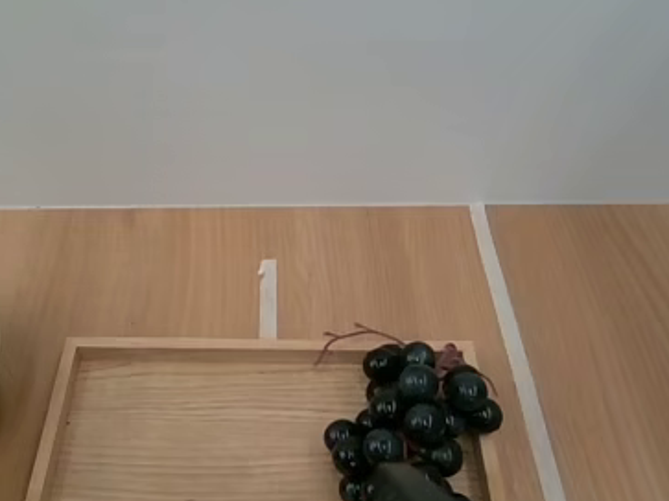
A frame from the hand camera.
Q1. quick q: point <550, 58> farther from cam than the grapes at <411, 411>?
A1. Yes.

Q2. please estimate depth for point <176, 249>
Round it.
A2. 21 inches.

Q3. For this image, is the camera closer to point <607, 446> or not, when compared with point <118, 163>?
A3. Yes.

Q4. Find the distance between point <649, 291> and the camera. Round it.
A4. 21 inches.

Q5. What depth does the camera see point <164, 376> at? Round it.
A5. 18 inches.

Q6. Tell me if point <11, 225> is nearer to the camera than 9 inches.
A6. No.

